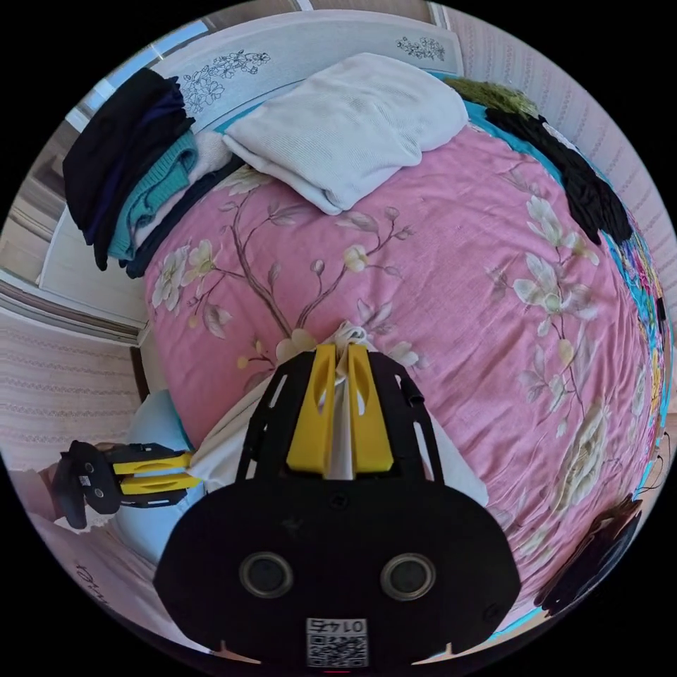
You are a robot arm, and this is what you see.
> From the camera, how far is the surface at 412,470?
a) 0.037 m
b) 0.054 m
b)
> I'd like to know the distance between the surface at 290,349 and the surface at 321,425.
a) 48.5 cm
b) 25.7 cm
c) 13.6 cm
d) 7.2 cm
c)
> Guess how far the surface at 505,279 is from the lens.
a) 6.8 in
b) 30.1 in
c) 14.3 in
a)
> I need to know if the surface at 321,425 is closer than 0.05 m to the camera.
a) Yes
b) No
b)
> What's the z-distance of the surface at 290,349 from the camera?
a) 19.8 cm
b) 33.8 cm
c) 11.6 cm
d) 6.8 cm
a)
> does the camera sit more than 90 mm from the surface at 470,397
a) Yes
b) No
a)
